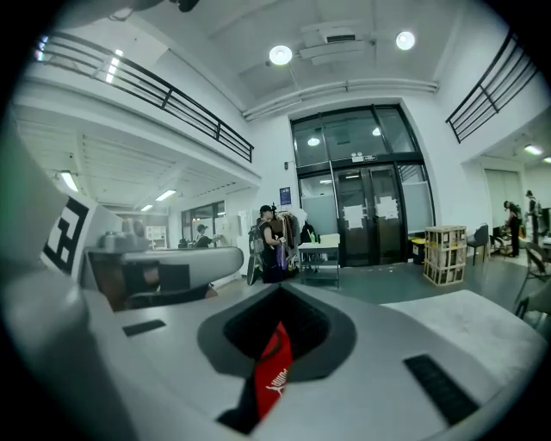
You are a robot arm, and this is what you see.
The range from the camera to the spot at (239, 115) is 324 cm.
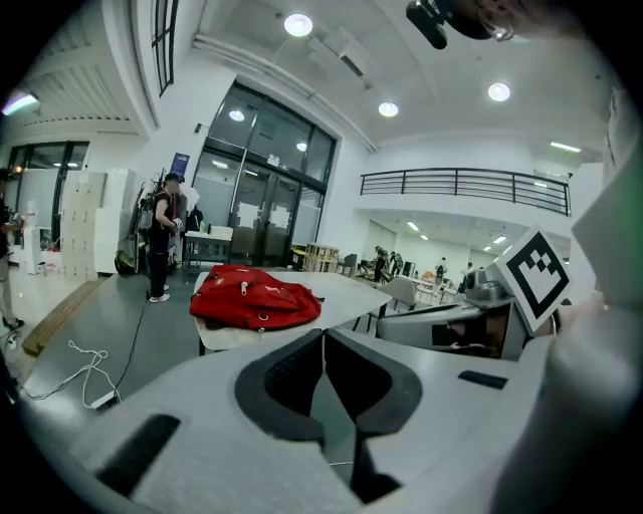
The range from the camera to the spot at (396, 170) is 413 cm.
